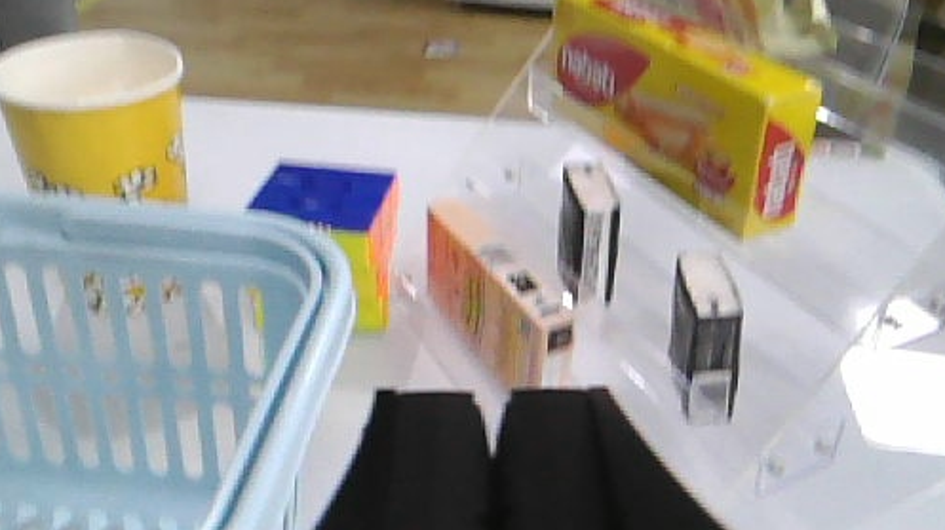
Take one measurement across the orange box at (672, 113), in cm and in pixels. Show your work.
Real span ≈ 8.7 cm
Edges: (646, 170), (711, 30)
Apparent span = √((711 − 646)² + (170 − 30)²) = 154 px
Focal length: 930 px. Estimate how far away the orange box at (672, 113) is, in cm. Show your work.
Depth = focal length × real span ÷ apparent span = 930 × 8.7 ÷ 154 = 52.5 cm
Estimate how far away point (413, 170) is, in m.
0.85
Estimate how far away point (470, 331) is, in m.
0.62
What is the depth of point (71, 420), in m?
0.49
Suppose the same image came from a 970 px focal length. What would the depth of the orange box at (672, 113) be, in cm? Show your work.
Depth = focal length × real span ÷ apparent span = 970 × 8.7 ÷ 154 = 54.8 cm
